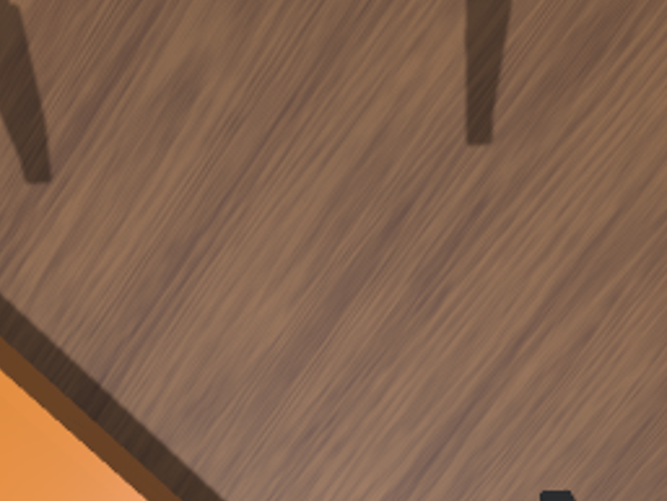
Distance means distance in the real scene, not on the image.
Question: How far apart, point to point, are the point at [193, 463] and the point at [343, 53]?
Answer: 115 millimetres

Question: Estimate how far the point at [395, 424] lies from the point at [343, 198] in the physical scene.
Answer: 65 millimetres

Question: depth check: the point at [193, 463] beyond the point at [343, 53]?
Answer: yes

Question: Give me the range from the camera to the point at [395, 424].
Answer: 216 millimetres

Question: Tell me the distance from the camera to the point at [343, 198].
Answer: 195 millimetres

